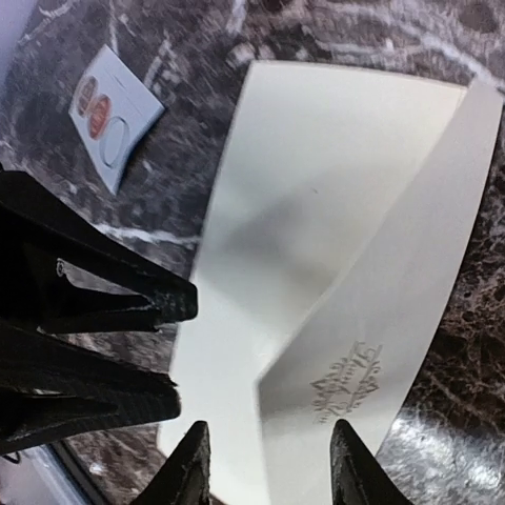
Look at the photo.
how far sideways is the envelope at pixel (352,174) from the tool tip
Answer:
About 31 mm right, I think.
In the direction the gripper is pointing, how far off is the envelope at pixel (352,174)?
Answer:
Approximately 68 mm.
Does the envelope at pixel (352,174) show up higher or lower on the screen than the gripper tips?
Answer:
In the photo, the envelope at pixel (352,174) appears higher than the gripper tips.
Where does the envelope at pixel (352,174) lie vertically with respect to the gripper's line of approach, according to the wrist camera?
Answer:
Shift 58 mm up to line up.
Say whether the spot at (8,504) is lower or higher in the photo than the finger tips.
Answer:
In the photo, the spot at (8,504) appears lower than the finger tips.
